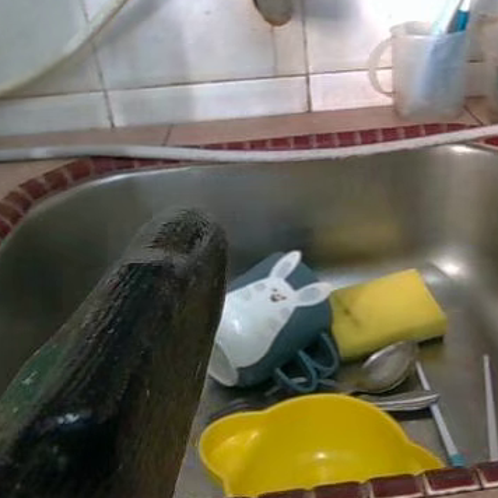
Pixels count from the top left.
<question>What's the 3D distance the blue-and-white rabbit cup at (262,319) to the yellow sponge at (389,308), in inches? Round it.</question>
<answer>It comes to 5 in.</answer>
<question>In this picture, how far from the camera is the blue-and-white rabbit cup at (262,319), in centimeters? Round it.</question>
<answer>43 cm or so.</answer>
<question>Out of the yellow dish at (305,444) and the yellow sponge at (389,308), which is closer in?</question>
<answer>The yellow dish sits closer.</answer>
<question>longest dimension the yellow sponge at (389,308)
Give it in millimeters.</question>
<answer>That's around 97 mm.</answer>
